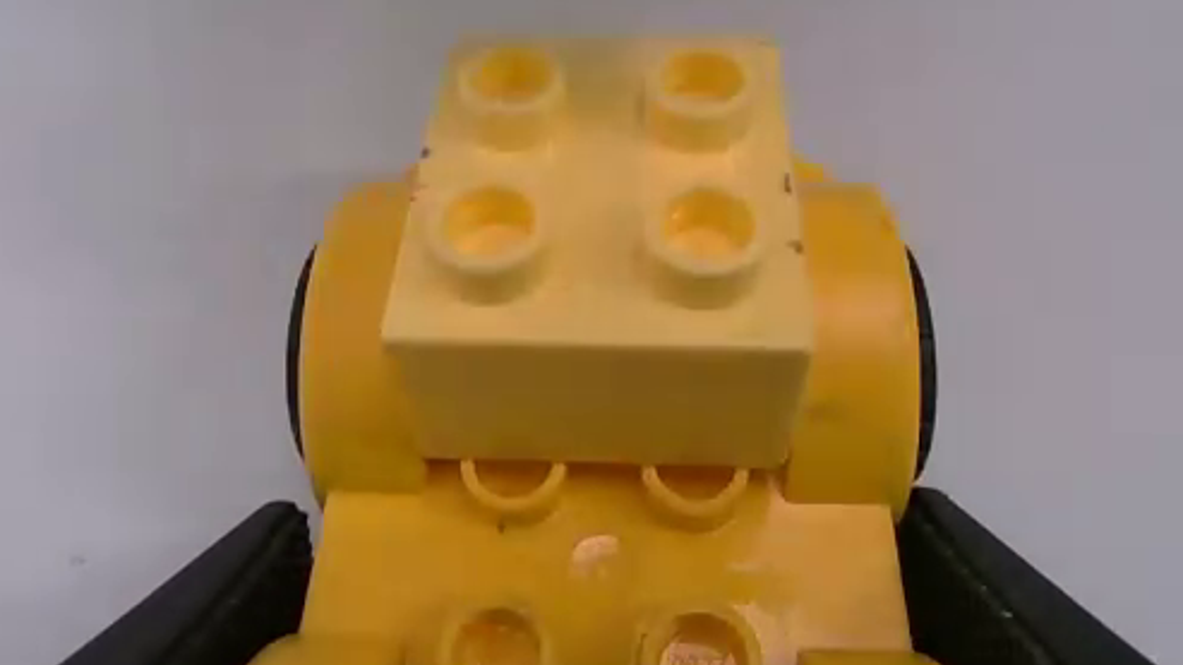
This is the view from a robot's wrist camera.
How wide is the light yellow block, so I know how far to open the claw? Use a full sentence.
The estimated width of the light yellow block is 32 millimeters.
From the light yellow block at (601, 402), how far is the yellow car at (596, 584)? Use a full sentence.
From the light yellow block to the yellow car it is 16 millimeters.
So how far away from us is the light yellow block in this picture? Use a full sentence.
From the lens, the light yellow block is about 74 millimeters away.
